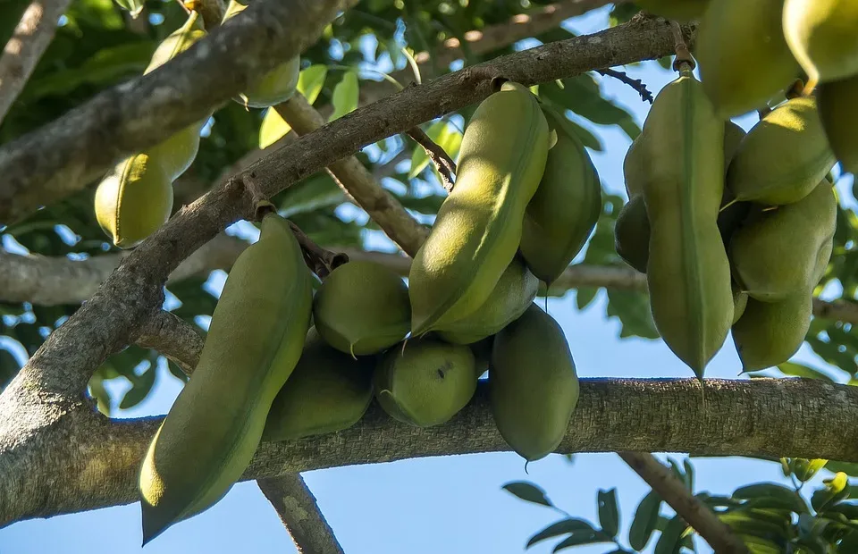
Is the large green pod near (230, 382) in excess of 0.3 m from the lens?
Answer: yes
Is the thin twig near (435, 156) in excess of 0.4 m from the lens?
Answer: yes
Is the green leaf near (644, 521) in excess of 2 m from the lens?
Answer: no
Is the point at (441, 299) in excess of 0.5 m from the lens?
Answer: yes
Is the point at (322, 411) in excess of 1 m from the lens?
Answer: no
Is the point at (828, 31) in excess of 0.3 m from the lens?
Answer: yes
